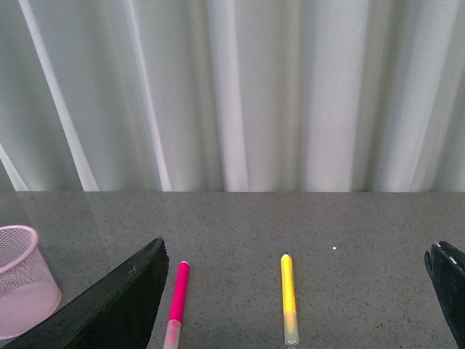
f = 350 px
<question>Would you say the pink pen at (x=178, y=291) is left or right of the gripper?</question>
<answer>For the pink pen at (x=178, y=291), it's left.</answer>
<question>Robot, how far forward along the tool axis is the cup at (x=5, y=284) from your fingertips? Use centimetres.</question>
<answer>Approximately 17.8 cm.</answer>
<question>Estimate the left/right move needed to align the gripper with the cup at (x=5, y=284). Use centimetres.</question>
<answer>That's 28.7 cm left.</answer>
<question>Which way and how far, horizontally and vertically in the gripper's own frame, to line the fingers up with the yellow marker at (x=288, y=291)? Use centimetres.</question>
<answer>Shift 2.0 cm right and 27.4 cm down.</answer>
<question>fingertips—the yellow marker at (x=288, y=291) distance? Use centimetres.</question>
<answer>About 35.8 cm from the yellow marker at (x=288, y=291).</answer>
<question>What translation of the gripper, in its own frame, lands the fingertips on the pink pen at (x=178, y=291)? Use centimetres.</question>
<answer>Shift 12.0 cm left, 27.8 cm down and 23.2 cm forward.</answer>
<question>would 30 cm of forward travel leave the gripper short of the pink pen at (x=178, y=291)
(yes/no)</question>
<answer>No.</answer>
